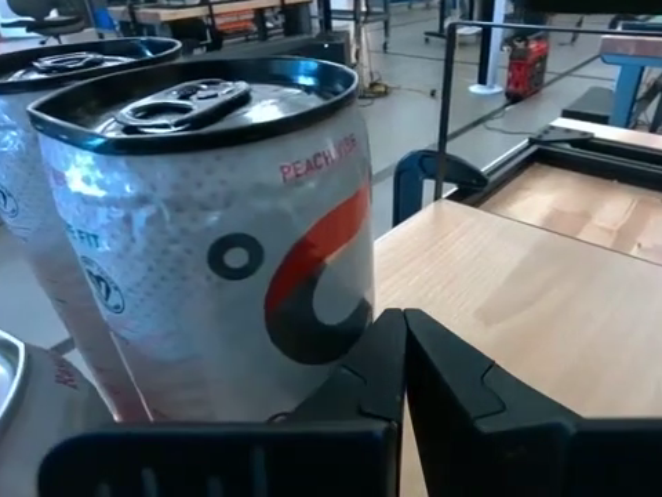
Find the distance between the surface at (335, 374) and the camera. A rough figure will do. 7 centimeters.
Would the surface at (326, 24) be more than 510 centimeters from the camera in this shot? Nope.
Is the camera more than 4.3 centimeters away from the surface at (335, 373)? Yep.
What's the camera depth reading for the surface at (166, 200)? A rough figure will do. 8 centimeters.
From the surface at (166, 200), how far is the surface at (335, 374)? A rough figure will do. 4 centimeters.
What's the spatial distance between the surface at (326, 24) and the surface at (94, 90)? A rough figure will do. 411 centimeters.
